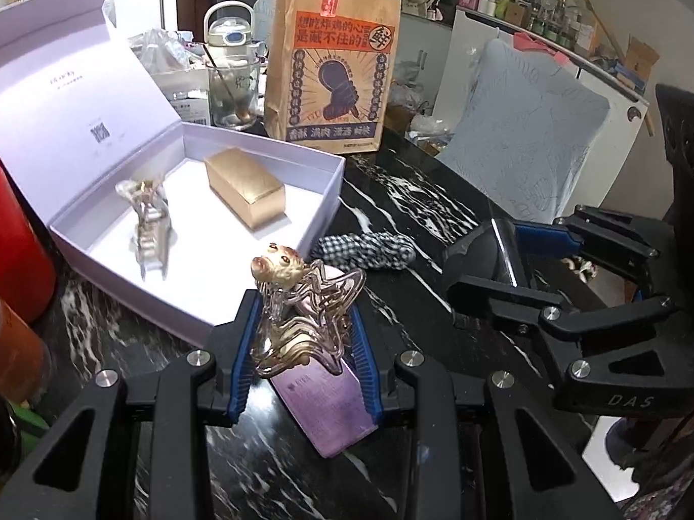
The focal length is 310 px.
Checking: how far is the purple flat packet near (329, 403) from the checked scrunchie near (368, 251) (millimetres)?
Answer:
143 millimetres.
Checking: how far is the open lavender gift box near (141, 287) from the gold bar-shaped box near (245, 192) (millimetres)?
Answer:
143 millimetres.
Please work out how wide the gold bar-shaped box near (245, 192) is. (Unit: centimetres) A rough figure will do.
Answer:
6 centimetres.
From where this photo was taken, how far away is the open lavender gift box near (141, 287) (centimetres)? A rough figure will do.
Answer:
19 centimetres.
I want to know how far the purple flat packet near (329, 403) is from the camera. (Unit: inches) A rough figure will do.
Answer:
7 inches.
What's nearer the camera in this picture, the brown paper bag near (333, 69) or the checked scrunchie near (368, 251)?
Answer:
The checked scrunchie.
